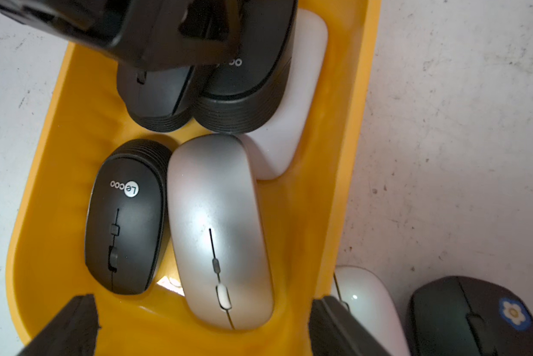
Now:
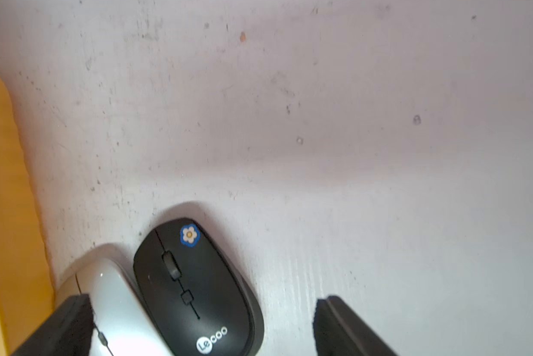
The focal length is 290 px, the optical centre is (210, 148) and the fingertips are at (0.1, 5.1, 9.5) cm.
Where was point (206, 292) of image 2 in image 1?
out of view
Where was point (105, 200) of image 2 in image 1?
[385, 210]
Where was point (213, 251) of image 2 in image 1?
out of view
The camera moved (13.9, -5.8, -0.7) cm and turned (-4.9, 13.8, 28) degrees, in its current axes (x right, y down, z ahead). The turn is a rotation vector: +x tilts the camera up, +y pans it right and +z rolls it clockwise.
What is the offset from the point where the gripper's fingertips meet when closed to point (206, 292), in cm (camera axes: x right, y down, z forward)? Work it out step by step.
Same point in image 1: out of view, so can't triangulate
Depth by eye ≈ 17.5 cm
Right of the camera ≈ -0.3 cm
Down from the camera ≈ 8.1 cm
Offset = (right, down, depth) - fingertips = (-0.3, 8.1, 17.5) - (0.1, 5.1, 9.5) = (-0.4, 3.0, 8.0) cm
Between the fingers? no
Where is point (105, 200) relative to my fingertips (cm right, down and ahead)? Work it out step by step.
Same point in image 1: (385, 210)
Lens distortion: small
Corrected for the turn = (385, 210) rotated by (4.9, -13.8, -28) degrees = (304, 117)
Shift in x = 304 - 105 = 199 px
Pixels from centre = 304 - 210 = 94 px
Depth = (focal length × move right - pixels from centre × move ahead) / shift = (290 × 13.9 - 94 × (-0.7)) / 199 = (4031 - (-65.8)) / 199 = 4096.8 / 199 = 20.6 cm
Right of the camera ≈ -7.5 cm
Down from the camera ≈ 3.4 cm
Offset = (right, down, depth) - fingertips = (-7.5, 3.4, 20.6) - (0.1, 5.1, 9.5) = (-7.6, -1.7, 11.1) cm
Between the fingers? no
